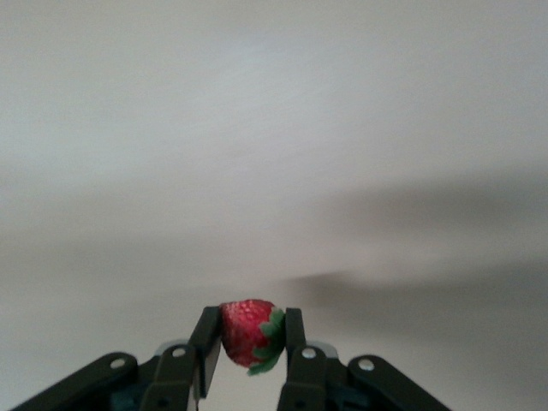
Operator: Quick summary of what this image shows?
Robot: A red strawberry with green leaves is held between two black gripper fingers above a plain, blurry grey-white surface.
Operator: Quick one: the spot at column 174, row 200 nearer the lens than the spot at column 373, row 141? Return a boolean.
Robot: false
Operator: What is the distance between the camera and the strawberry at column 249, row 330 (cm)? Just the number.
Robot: 13.6
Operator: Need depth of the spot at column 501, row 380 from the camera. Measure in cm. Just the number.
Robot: 19.6
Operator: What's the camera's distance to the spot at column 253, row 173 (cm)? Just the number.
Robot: 21.9
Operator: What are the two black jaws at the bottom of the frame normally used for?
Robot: Gripping and picking up objects
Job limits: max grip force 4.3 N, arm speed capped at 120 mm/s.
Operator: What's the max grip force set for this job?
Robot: The max grip force is 4.3 N.
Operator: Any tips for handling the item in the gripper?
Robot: Use a light grip and move it gently, since it's soft and bruises easily.
